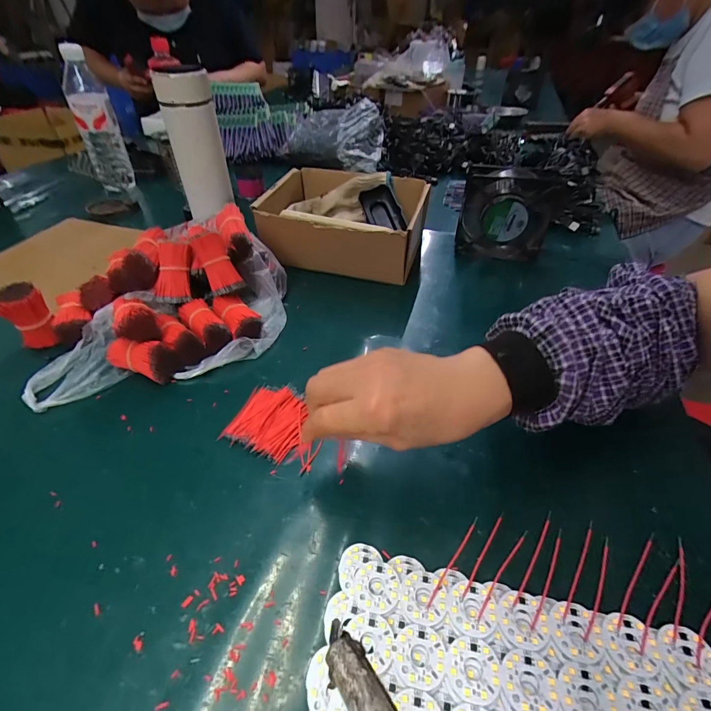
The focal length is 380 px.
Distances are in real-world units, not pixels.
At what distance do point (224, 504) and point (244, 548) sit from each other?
1.60 inches

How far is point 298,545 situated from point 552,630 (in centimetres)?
17.2

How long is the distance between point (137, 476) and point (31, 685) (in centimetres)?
13.1

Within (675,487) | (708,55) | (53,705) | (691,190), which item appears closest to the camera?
(53,705)

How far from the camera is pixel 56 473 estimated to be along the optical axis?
315 mm

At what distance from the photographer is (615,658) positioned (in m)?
0.22

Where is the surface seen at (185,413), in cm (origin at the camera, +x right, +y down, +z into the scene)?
(-16.2, 5.5, 36.1)

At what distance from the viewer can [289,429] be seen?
346 mm

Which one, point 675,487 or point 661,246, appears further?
point 661,246

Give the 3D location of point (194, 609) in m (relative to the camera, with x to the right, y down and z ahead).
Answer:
(-0.105, 0.166, 0.247)

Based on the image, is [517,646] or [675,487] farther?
[675,487]

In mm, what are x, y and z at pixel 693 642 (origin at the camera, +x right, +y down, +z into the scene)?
(203, 172, 227)

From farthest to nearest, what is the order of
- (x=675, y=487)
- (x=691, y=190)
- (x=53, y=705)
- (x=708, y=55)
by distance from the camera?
(x=691, y=190) > (x=708, y=55) > (x=675, y=487) > (x=53, y=705)

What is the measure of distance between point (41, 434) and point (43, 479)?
0.176 feet

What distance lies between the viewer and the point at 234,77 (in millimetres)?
1276

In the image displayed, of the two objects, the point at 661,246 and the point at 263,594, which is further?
the point at 661,246

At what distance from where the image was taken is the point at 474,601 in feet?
0.80

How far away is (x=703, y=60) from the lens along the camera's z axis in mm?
774

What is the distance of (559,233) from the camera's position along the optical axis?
63.1 centimetres

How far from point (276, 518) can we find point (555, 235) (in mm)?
610

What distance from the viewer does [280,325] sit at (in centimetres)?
45.8

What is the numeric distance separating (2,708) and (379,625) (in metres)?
0.21

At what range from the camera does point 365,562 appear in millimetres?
264
